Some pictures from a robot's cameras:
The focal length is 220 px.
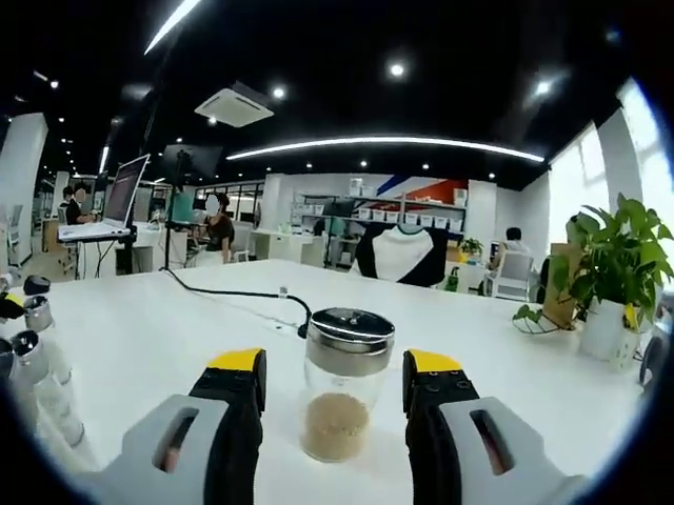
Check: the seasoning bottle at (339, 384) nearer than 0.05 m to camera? No
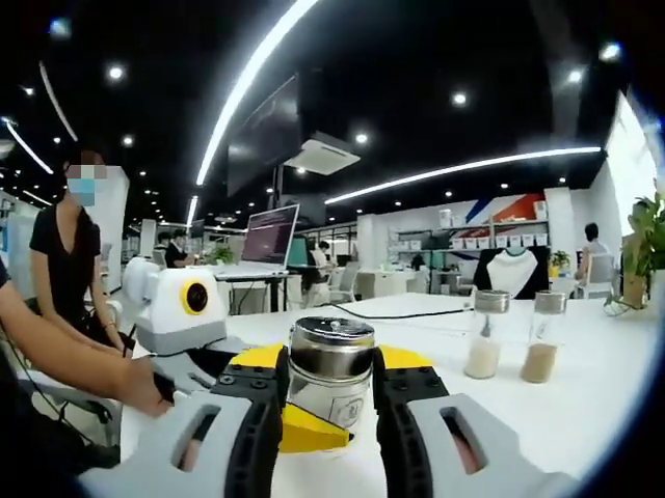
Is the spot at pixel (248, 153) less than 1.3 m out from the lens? Yes
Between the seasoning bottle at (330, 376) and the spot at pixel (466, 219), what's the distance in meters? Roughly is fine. 5.5
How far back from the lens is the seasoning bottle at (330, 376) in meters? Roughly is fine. 0.1
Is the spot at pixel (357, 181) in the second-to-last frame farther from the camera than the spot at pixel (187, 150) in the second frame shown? Yes
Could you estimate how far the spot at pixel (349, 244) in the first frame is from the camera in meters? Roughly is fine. 5.1
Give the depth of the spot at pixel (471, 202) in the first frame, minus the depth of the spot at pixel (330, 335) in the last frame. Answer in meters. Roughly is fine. 3.9
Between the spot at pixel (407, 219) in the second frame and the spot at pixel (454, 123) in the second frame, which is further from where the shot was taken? spot at pixel (407, 219) in the second frame
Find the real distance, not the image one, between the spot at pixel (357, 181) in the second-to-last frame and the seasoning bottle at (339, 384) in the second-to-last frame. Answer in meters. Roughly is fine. 5.3
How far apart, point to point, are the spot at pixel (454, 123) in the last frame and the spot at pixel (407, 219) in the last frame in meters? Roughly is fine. 3.1
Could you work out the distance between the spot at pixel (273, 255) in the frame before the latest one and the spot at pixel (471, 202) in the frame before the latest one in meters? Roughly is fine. 4.1
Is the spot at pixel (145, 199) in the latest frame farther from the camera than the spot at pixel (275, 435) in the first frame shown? Yes
